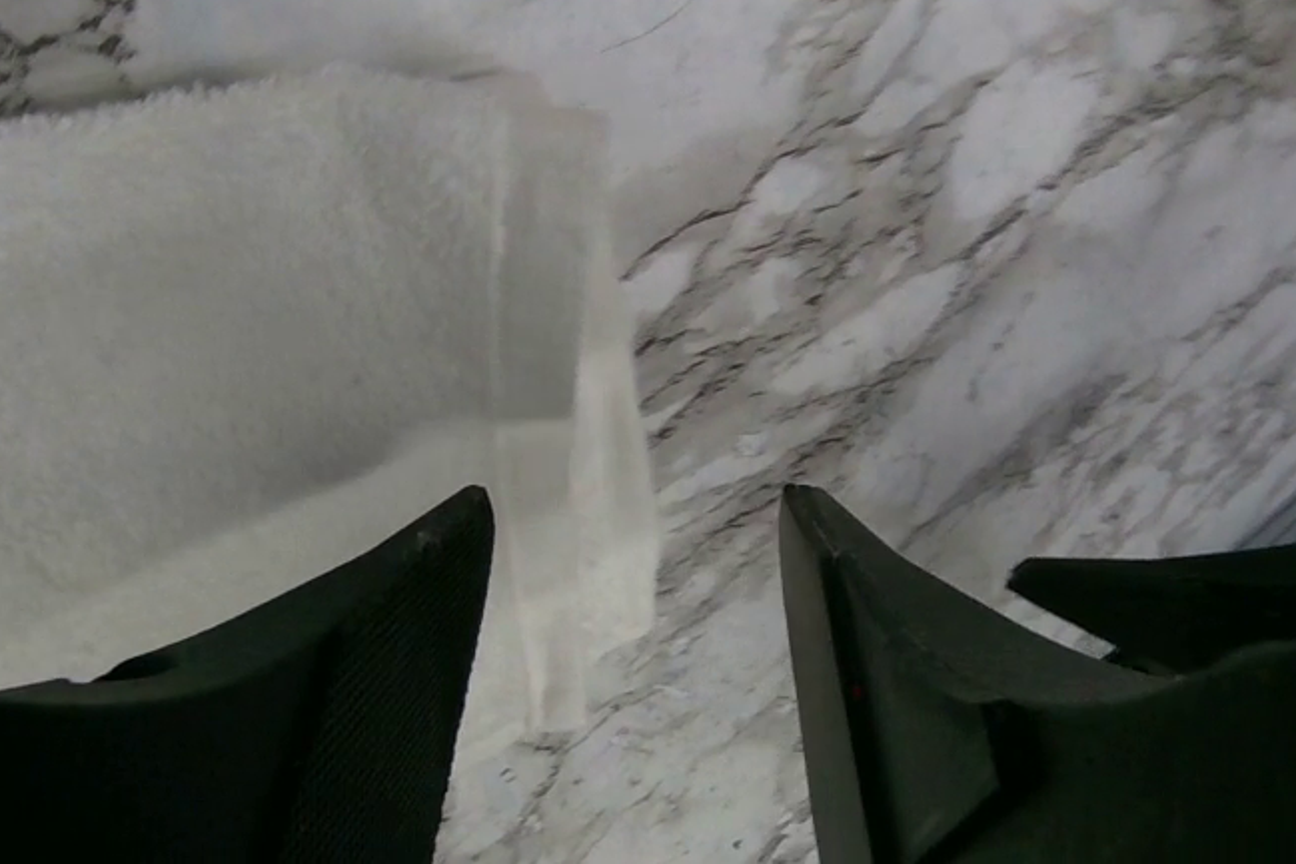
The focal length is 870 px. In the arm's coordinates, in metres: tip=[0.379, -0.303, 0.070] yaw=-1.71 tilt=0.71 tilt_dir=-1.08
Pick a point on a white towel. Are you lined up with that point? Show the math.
White towel: at (224, 316)
Spot straight below the gripper: (519, 405)
Error right in the image ≈ -0.050 m
Error up in the image ≈ 0.032 m
Image right, in the arm's axes = (cos(yaw), sin(yaw)) = (cos(-1.71), sin(-1.71)) = (-0.139, -0.990)
Image up, in the arm's axes = (-sin(yaw), cos(yaw)) = (0.990, -0.139)
Move = error right × image right + error up × image up = -0.050 × (-0.139, -0.990) + 0.032 × (0.990, -0.139) = (0.039, 0.045) m
Target = tip + move = (0.379, -0.303) + (0.039, 0.045) = (0.418, -0.258) m
Length of the move = √(0.039² + 0.045²) = 0.060 m
Lined up (within 0.02 m)? 0.060 ≥ 0.02, so no
